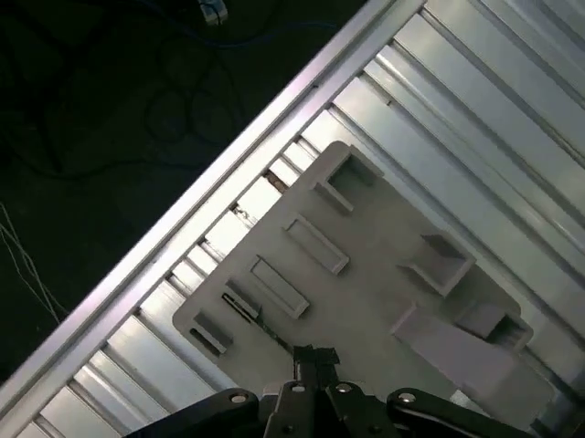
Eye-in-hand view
Along the viewing direction, how far away is pixel 166,198? (in centimetres) A rough figure will do.
112
Find the distance between the ram near 241,305 and the camera. (in centimetres) A rough figure will do.
27
Length of the straight line joining pixel 409,245 and the ram near 241,305? (in centimetres) A rough figure will do.
15
ok so pixel 163,131 and pixel 323,165, which one is further away from the camera in this shot
pixel 163,131
Estimate the real-world distance between pixel 336,343 and pixel 163,131. (in centimetres) A rough figure will do.
101
please estimate depth for pixel 512,307
(in centimetres) A rough figure will do.
30
What's the range from the camera to pixel 336,343? (in centimetres) A rough figure will do.
30
